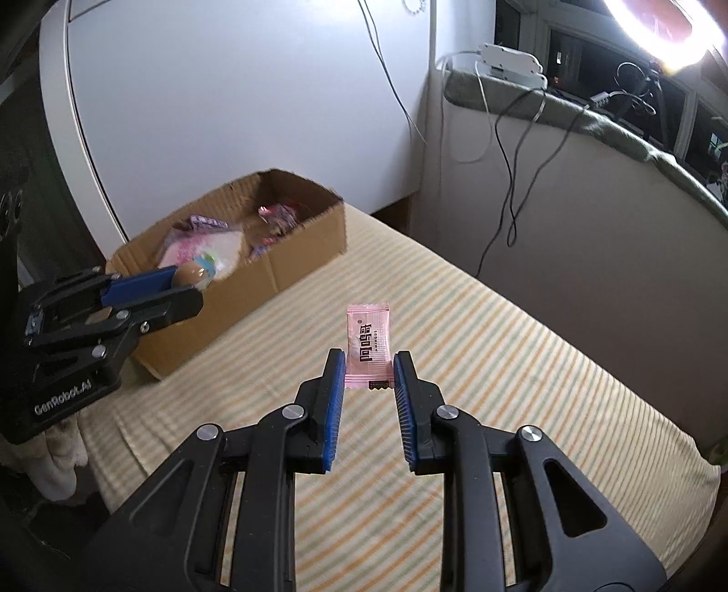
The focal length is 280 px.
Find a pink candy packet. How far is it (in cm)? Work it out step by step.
Position in the image: (367, 348)
Endpoints: (347, 346), (389, 346)
Span in pixels = 389 − 347 = 42 px
True span ≈ 1.9 cm
Distance = focal length × true span / span in pixels = 280 × 1.9 / 42 = 12.7 cm
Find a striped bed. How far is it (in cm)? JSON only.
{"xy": [500, 364], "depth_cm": 21.5}
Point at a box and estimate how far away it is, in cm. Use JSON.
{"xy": [296, 254], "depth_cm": 25.6}
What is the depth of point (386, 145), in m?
0.522
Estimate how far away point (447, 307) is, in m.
0.259
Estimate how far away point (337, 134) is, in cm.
43.1
